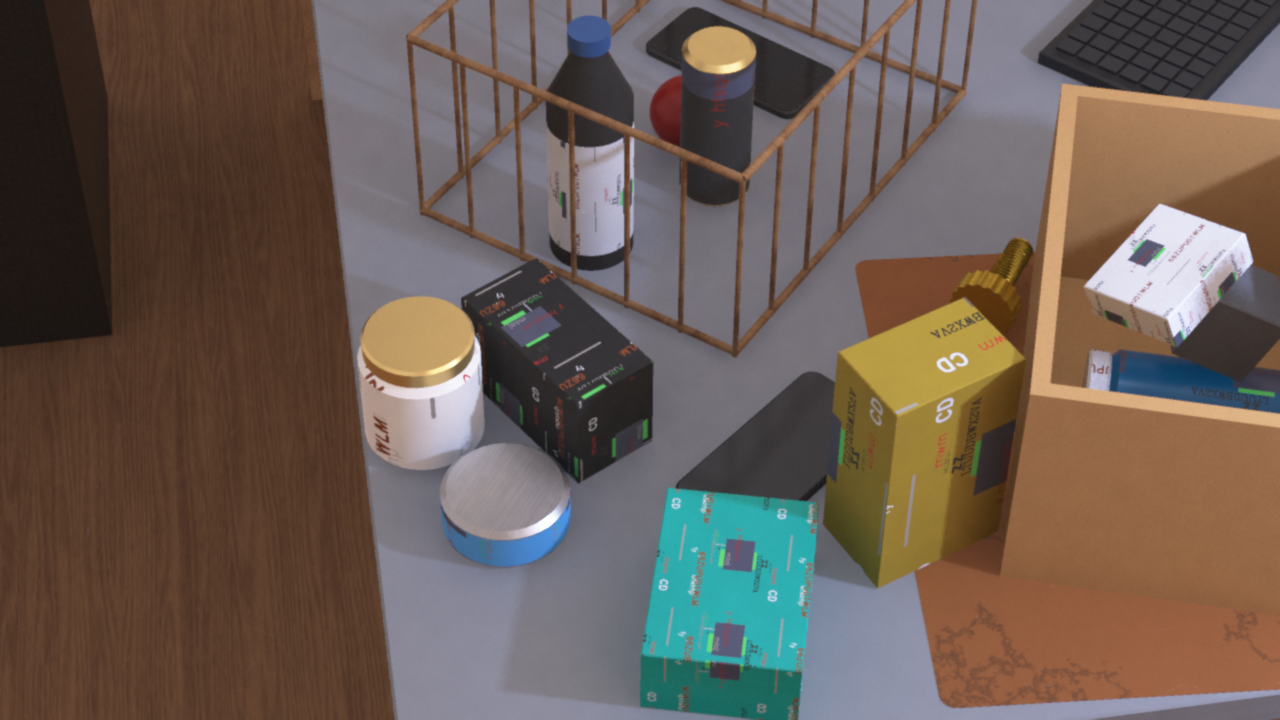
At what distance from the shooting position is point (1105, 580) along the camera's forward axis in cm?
160.7

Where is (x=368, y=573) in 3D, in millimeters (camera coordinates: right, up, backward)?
(-286, -225, -2637)

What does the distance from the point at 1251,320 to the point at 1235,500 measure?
140mm

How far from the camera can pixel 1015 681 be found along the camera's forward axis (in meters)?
1.563

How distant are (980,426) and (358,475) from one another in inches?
50.84

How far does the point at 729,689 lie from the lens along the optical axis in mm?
1523

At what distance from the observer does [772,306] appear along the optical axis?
5.855 feet

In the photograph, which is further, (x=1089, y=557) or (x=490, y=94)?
(x=490, y=94)

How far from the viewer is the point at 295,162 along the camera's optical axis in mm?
3102

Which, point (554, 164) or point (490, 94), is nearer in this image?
point (554, 164)

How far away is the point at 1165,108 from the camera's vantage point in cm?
169.5

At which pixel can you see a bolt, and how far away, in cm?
(997, 286), 174.9 cm

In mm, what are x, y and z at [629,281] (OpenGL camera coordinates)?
(-7, 56, -1780)

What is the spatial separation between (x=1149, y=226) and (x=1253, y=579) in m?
0.238

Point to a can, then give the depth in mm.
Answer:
[717, 110], 1804 mm

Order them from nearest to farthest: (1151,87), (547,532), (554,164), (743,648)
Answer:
1. (743,648)
2. (547,532)
3. (554,164)
4. (1151,87)

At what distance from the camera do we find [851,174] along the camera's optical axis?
1.901 m

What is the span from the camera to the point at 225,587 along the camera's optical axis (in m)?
2.623

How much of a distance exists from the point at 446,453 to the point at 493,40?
0.350 metres
